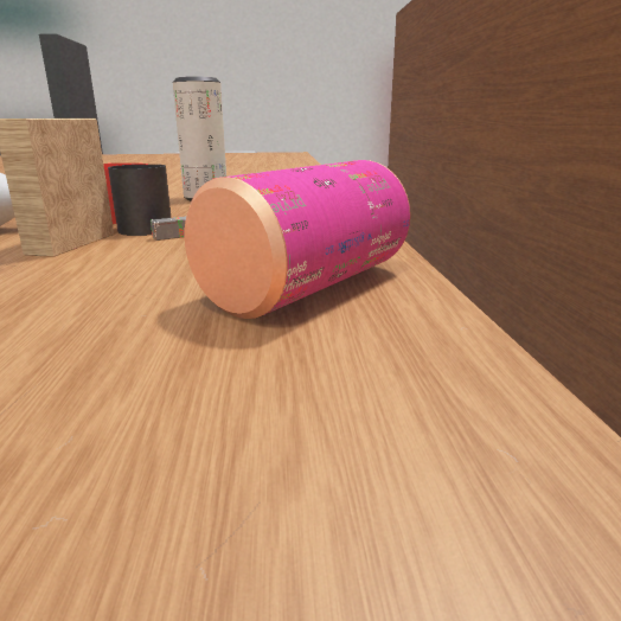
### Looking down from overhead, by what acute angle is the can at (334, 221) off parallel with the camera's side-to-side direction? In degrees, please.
Around 52°.

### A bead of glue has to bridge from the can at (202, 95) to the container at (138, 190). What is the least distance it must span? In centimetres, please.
Around 12.8 cm.

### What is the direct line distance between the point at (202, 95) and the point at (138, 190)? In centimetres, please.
Around 19.2 cm.

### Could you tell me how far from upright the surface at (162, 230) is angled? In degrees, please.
Around 0°.

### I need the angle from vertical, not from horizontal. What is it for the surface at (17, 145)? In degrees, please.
Around 0°.

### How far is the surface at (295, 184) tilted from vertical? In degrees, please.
Around 60°.

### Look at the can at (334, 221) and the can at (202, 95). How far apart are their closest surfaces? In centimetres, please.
Around 27.2 cm.

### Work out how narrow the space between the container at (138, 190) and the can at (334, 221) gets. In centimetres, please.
Around 15.2 cm.

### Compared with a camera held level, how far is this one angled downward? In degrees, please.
Around 22°.

